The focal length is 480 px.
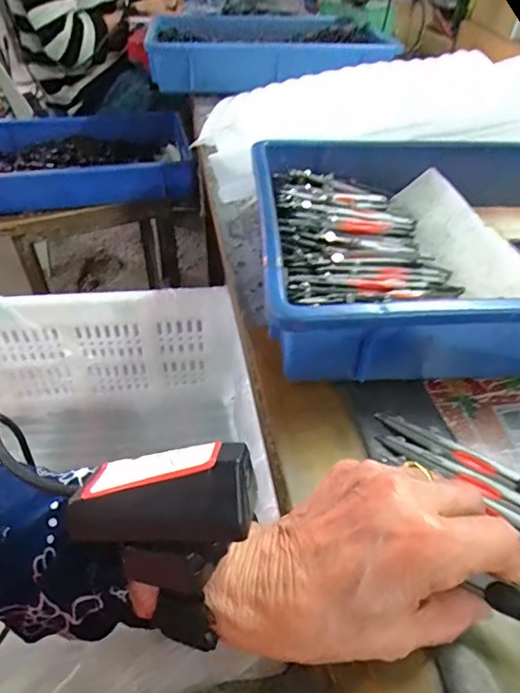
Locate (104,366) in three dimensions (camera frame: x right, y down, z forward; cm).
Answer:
(-21.6, 2.8, 66.5)

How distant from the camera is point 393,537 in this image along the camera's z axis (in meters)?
0.18

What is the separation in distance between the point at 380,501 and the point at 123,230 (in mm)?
1506

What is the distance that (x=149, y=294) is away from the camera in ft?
2.02

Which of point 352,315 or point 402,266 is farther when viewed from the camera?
point 402,266

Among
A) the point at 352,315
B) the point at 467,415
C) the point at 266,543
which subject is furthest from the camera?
the point at 467,415

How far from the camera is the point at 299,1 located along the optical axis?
1.42 metres

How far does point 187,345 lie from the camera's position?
0.66 meters

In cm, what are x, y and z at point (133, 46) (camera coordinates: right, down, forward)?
(-31.2, -73.8, 117.8)

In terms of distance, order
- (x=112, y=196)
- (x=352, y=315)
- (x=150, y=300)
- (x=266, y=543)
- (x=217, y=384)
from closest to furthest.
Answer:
(x=266, y=543), (x=352, y=315), (x=150, y=300), (x=217, y=384), (x=112, y=196)

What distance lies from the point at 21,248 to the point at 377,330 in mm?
731

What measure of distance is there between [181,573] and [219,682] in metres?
0.30

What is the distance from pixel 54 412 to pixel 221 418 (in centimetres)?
24.8

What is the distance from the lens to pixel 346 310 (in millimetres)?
285

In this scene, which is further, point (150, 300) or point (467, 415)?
point (150, 300)

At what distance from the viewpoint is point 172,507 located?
17.4cm

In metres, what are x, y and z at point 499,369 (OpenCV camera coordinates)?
(0.174, 0.016, 0.347)

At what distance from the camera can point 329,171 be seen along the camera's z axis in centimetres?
48.8

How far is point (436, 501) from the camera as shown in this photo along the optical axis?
194mm

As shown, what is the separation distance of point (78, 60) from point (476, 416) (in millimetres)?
1122

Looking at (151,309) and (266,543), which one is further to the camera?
(151,309)

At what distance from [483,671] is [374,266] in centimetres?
25.8

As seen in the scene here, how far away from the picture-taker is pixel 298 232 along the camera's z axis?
1.274 feet
